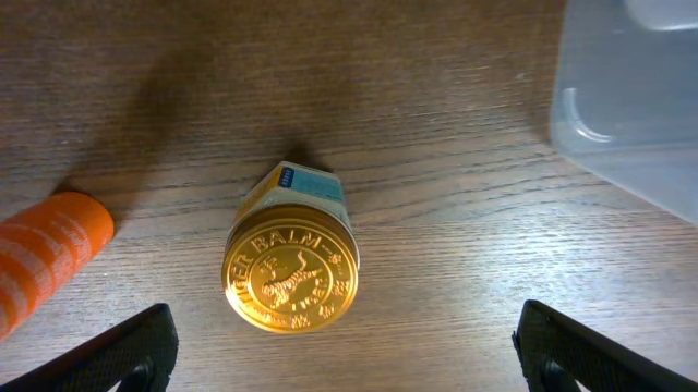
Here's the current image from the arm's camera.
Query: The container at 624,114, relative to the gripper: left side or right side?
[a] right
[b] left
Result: [a]
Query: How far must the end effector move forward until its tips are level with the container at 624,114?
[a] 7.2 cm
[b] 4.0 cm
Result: [a]
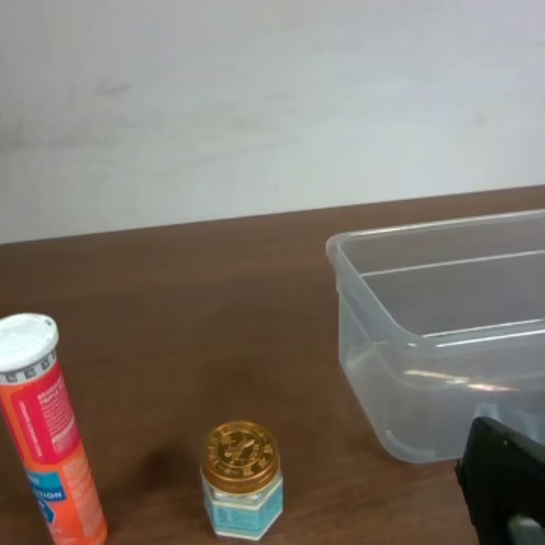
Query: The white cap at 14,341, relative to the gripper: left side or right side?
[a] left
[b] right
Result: [a]
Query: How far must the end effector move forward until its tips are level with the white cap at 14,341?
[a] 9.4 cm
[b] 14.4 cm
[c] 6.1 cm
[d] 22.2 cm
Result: [a]
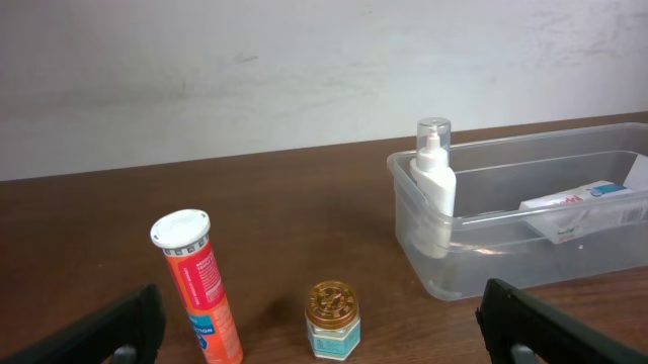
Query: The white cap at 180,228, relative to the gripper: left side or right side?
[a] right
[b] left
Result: [b]
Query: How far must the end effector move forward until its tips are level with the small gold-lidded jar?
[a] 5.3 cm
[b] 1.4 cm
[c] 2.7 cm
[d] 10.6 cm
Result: [d]
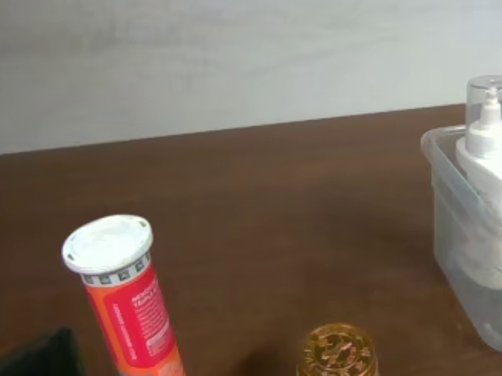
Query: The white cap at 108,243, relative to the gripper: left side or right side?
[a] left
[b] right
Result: [a]
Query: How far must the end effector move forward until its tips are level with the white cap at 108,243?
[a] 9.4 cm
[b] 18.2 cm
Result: [a]
